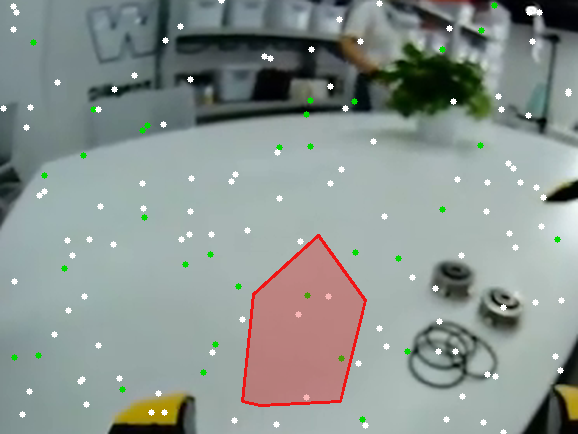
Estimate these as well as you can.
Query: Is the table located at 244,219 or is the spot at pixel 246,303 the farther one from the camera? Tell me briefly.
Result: That would be the table located at 244,219.
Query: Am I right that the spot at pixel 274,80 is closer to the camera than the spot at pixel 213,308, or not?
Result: No.
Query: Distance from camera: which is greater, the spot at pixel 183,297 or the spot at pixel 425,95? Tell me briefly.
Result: I'd go with the spot at pixel 425,95.
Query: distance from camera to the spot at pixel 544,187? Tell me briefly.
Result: Close to 58.0 cm.
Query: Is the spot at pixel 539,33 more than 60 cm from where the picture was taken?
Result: Yes.
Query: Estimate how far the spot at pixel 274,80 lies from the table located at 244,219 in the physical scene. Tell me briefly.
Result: Roughly 228.2 cm in a straight line.
